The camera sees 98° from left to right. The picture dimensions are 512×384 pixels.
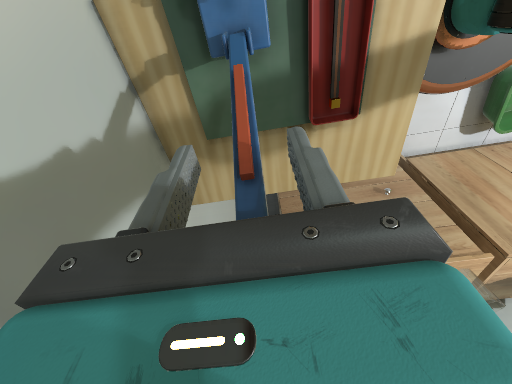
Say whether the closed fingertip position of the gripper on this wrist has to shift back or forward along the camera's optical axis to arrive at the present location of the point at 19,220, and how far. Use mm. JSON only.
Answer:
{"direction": "forward", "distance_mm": 53}

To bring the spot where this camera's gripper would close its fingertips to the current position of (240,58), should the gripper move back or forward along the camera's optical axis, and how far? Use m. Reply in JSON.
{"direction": "forward", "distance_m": 0.106}

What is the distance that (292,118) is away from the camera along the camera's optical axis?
0.45m

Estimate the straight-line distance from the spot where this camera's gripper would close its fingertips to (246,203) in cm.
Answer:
3.7

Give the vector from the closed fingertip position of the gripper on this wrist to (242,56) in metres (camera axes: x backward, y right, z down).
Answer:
(-0.107, -0.006, -0.127)

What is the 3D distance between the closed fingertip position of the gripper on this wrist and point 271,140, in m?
0.36

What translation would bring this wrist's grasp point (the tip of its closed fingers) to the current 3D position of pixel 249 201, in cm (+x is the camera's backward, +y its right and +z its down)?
(-0.5, 0.5, 3.5)

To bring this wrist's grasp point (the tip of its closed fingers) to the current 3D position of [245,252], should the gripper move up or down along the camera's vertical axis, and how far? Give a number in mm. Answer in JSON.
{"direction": "down", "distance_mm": 44}

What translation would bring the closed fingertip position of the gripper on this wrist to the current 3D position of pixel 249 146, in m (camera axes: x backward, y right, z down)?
(-0.021, 0.005, -0.006)

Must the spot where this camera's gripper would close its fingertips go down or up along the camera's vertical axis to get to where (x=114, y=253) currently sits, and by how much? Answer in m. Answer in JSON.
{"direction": "down", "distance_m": 0.047}

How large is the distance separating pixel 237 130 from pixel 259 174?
0.04 m

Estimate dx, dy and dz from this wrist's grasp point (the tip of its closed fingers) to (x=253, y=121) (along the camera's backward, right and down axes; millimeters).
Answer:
(-48, 7, -34)

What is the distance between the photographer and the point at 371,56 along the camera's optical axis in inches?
15.67

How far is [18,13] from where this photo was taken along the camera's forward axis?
0.754 feet

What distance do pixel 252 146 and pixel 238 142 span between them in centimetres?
1.3

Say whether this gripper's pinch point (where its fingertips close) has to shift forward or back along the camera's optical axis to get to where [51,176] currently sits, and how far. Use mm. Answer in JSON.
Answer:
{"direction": "forward", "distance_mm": 89}

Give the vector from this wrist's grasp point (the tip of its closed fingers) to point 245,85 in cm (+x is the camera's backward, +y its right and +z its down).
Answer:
(-7.7, -0.1, -8.0)

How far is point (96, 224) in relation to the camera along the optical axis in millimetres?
289

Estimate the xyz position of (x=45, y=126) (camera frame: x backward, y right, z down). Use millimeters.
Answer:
(-240, -226, -70)

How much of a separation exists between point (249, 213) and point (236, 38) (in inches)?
9.72
